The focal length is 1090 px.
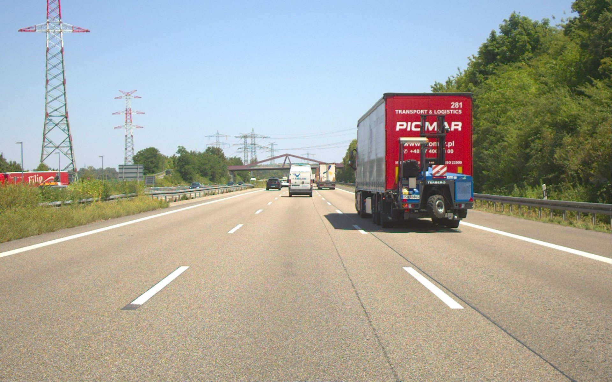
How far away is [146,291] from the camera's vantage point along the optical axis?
14.6 m

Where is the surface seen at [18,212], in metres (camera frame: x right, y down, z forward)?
(-7.69, 0.69, 29.41)

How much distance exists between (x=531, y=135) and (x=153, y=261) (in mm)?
42011

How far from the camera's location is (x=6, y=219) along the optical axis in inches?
1092

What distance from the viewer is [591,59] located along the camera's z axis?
57.6 meters

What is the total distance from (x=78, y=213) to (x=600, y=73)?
110 ft

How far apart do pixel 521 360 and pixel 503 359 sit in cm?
16

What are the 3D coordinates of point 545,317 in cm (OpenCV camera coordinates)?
(267, 143, 1204)

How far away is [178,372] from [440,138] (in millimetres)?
21750

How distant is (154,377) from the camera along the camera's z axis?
8344 millimetres

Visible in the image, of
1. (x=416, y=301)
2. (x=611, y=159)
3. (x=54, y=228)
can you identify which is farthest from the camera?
(x=611, y=159)

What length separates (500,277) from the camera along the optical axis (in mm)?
16882

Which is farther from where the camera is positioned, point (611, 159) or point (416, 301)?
point (611, 159)

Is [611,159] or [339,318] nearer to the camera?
[339,318]

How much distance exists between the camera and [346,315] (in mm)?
12089

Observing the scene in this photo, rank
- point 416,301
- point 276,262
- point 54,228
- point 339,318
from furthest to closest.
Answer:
point 54,228 → point 276,262 → point 416,301 → point 339,318

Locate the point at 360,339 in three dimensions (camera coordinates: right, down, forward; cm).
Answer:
(53, 143, 1034)

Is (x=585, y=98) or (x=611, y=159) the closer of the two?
(x=611, y=159)

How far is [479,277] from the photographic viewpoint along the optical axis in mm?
16892

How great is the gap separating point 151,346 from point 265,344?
3.38 feet

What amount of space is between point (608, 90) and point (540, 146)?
8.61 meters

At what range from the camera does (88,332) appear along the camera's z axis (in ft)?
35.1

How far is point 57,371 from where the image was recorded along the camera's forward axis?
8534 mm
